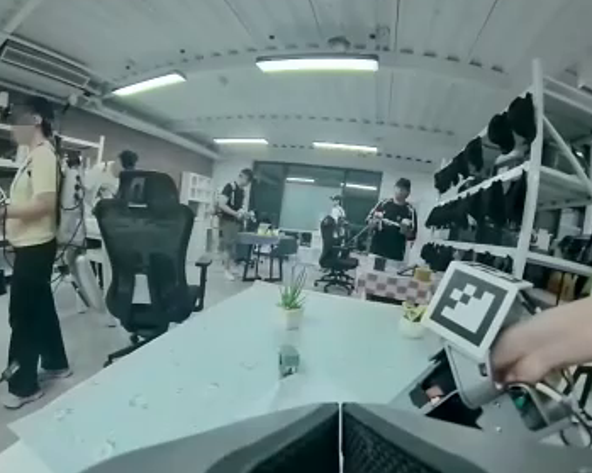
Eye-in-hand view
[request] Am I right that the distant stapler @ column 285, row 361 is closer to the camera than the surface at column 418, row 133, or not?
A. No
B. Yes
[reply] B. Yes
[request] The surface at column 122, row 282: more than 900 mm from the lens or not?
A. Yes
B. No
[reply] A. Yes
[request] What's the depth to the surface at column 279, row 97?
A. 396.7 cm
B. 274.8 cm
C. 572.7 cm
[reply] A. 396.7 cm
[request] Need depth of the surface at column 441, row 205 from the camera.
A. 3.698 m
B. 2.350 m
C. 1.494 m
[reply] B. 2.350 m
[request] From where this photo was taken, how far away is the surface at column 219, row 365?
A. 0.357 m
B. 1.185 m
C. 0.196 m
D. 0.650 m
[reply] A. 0.357 m
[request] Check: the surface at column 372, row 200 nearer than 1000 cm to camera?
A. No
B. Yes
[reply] B. Yes
